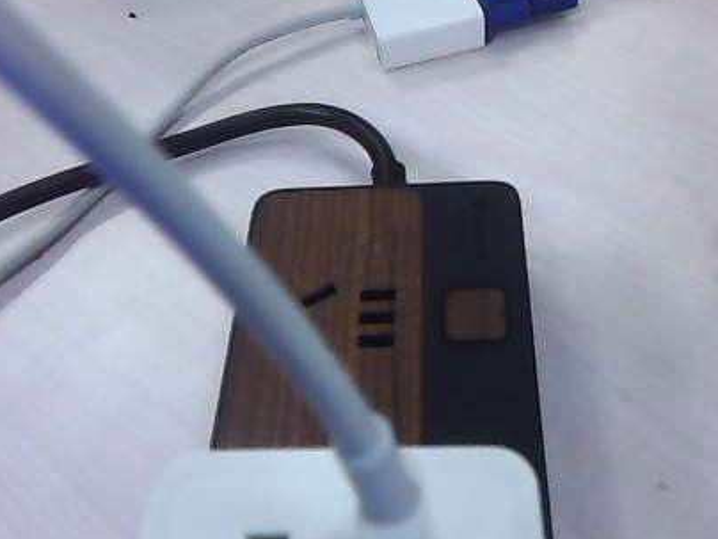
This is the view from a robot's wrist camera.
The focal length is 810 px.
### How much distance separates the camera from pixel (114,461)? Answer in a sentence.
From the viewpoint of this photo, pixel (114,461) is 21.3 cm away.

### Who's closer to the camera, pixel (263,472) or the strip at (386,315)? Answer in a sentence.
Checking pixel (263,472) against the strip at (386,315), the one with less depth is pixel (263,472).

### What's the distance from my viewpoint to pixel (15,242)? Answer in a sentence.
Relative to the camera, pixel (15,242) sits at a depth of 26.1 cm.

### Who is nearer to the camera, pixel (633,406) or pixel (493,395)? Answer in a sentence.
Of pixel (633,406) and pixel (493,395), the camera is closer to pixel (493,395).

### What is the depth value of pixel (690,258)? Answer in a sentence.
Pixel (690,258) is at a depth of 23.0 cm.

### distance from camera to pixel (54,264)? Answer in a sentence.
Pixel (54,264) has a depth from the camera of 25.4 cm.

